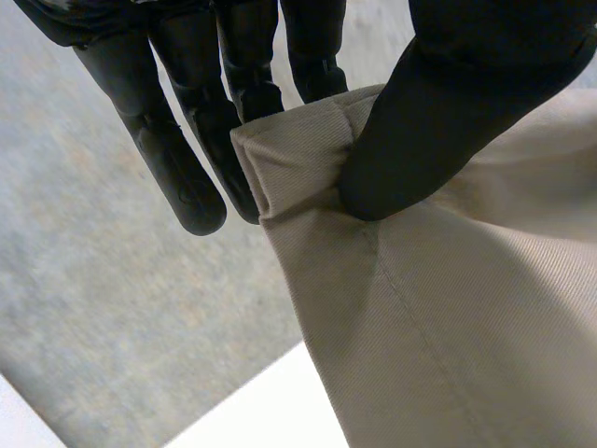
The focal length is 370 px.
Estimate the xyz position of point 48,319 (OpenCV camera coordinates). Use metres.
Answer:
(-0.377, 0.139, 0.544)

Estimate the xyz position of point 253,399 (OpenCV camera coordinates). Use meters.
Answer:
(-0.072, 0.269, 0.568)

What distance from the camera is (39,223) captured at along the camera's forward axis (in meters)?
0.535

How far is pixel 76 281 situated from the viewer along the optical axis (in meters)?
0.550

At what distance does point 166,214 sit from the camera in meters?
0.575

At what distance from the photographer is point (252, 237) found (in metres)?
0.610

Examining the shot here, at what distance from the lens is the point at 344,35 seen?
2.067 feet

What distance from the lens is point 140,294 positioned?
57.3 centimetres

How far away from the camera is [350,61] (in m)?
0.635

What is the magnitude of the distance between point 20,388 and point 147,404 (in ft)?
0.596

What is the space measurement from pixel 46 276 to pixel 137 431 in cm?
28.3

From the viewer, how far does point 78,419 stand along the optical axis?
561 millimetres

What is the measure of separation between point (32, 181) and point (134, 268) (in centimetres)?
19.1

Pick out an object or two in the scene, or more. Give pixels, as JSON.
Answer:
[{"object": "shorts", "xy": [438, 309]}]

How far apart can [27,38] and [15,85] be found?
2.72 inches
